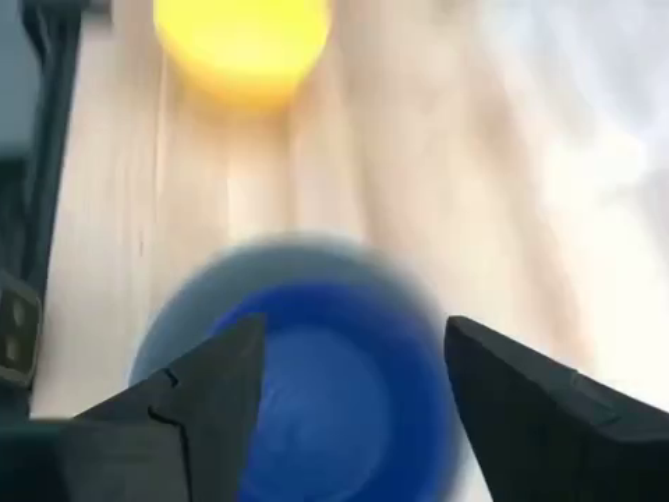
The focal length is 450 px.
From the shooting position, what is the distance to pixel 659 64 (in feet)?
1.577

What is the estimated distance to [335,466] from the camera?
0.224m

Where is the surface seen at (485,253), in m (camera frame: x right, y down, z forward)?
(0.111, 0.001, 0.334)

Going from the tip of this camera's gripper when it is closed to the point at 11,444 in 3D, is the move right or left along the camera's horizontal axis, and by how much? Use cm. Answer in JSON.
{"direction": "left", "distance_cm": 3.2}

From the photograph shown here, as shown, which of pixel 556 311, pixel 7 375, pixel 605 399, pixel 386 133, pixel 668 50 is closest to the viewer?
pixel 605 399

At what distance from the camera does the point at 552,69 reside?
43.9cm

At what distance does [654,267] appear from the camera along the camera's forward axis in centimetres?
36.5

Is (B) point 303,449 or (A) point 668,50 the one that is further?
(A) point 668,50

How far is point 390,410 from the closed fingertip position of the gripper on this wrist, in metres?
0.143

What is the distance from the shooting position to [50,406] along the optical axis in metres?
0.233

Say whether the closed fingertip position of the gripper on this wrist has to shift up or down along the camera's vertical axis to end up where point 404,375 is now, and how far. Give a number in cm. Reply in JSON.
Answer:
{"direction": "down", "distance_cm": 4.6}

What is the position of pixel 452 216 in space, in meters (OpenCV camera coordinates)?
(0.088, -0.026, 0.340)

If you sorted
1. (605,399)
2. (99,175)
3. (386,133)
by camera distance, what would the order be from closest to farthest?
(605,399)
(99,175)
(386,133)

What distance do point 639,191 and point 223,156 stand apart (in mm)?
352

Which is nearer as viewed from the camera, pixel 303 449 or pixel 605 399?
pixel 605 399

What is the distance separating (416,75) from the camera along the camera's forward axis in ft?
1.295

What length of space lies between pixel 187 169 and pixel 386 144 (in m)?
0.152

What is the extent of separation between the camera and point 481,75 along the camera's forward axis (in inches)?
16.25

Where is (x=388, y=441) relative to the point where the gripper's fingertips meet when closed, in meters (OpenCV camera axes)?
(0.019, 0.077, 0.119)

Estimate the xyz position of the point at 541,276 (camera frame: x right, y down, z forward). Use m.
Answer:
(0.153, 0.019, 0.336)

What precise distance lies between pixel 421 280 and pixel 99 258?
0.681 ft

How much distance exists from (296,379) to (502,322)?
6.08 inches

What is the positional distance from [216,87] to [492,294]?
0.805 ft

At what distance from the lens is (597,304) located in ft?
1.107

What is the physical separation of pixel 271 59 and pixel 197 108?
67mm

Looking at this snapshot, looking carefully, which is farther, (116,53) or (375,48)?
(375,48)

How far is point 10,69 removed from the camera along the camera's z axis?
317 millimetres
